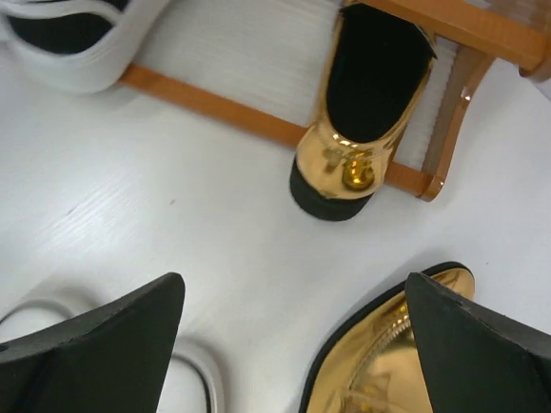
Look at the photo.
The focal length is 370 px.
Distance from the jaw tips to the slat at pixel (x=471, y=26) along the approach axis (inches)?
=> Approximately 5.1in.
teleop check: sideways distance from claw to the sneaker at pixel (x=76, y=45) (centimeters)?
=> Left: 16.1cm.
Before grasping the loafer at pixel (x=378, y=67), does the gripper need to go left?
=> No.
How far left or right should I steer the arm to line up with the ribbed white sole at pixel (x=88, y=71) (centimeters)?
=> Left: 16.3cm.
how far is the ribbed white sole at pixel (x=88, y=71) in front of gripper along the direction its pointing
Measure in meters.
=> Approximately 0.201m.
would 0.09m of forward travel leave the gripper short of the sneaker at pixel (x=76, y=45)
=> Yes.
